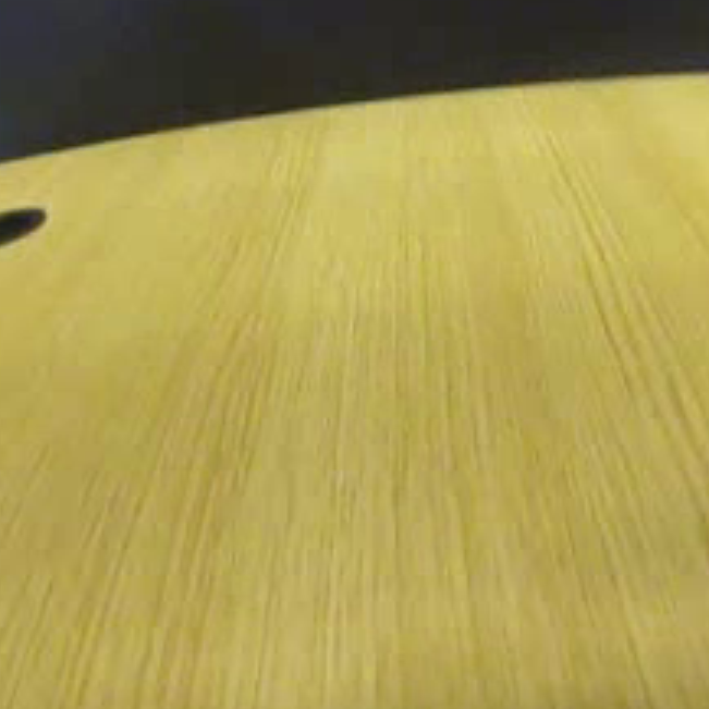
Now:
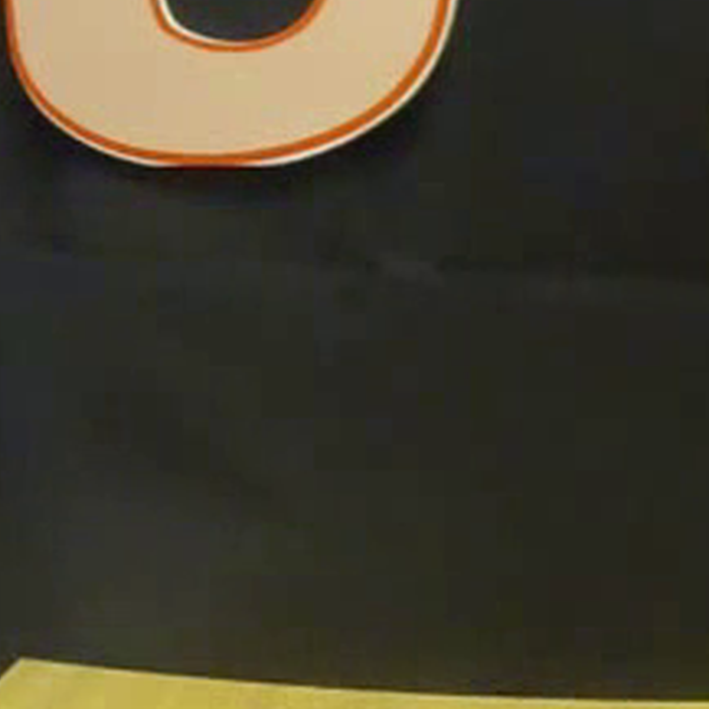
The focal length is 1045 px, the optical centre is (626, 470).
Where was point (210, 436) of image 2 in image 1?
out of view
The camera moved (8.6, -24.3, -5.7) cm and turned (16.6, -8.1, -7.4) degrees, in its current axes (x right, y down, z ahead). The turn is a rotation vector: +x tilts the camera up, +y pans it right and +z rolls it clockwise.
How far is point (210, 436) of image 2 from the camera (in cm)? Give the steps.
Match in image 1: out of view, so can't triangulate
Depth by eye ≈ 55.0 cm
